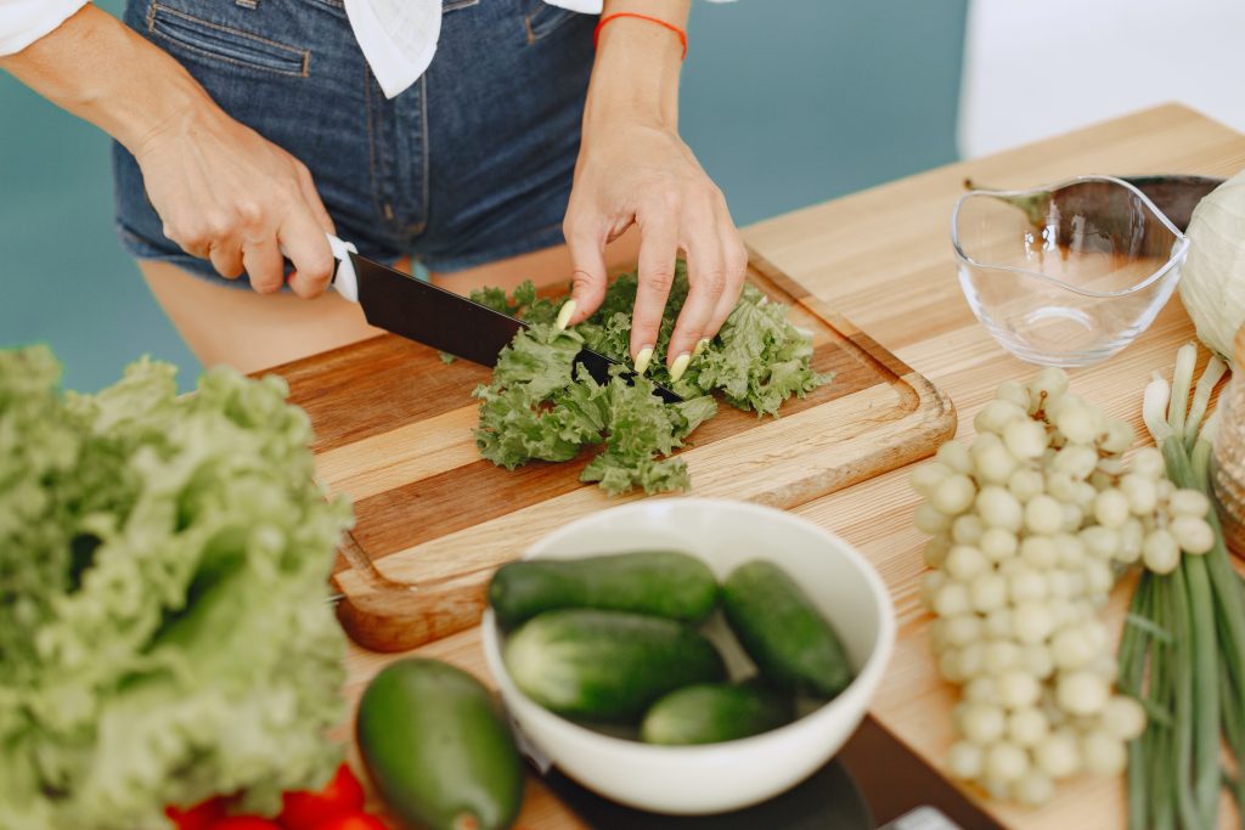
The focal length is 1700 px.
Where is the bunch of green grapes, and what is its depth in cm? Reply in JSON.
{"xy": [1042, 581], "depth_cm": 73.6}
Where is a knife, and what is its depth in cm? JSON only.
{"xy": [443, 314], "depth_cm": 100.1}
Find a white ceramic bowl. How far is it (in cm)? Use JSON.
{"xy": [722, 760], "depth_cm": 67.6}
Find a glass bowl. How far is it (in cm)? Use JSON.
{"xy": [1066, 265], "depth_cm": 105.5}
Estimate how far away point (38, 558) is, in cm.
64.3
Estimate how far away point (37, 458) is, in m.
0.640
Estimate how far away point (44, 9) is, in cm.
95.5
